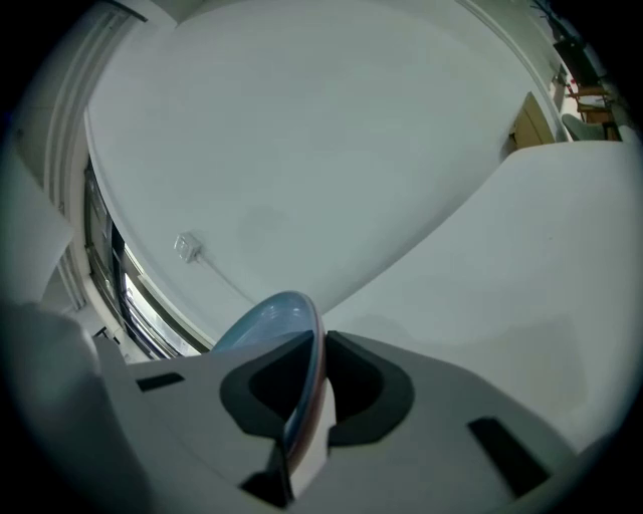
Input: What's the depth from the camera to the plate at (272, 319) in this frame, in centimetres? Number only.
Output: 16
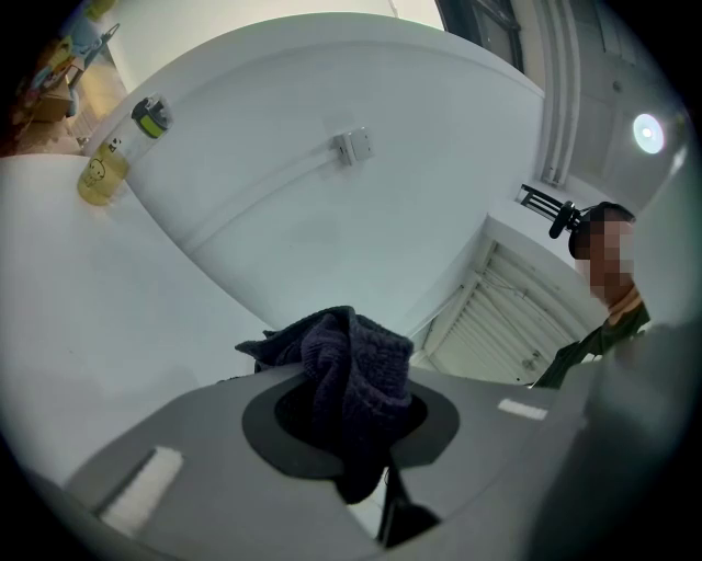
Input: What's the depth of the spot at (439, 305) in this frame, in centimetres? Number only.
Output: 182
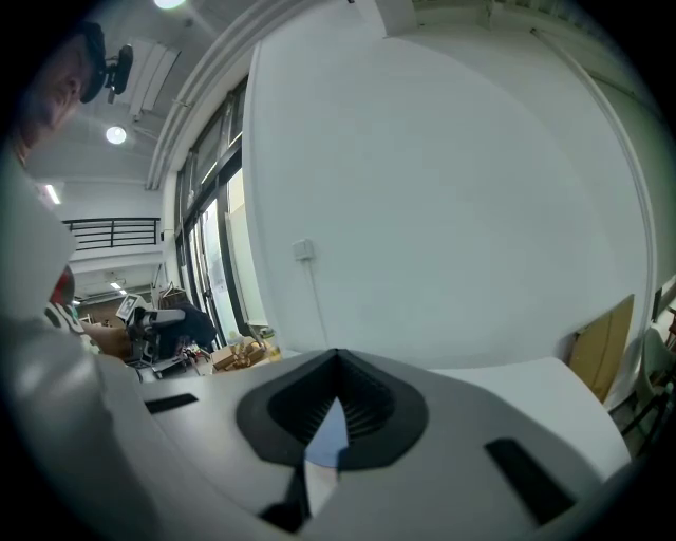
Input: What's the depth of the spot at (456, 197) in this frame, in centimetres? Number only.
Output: 44
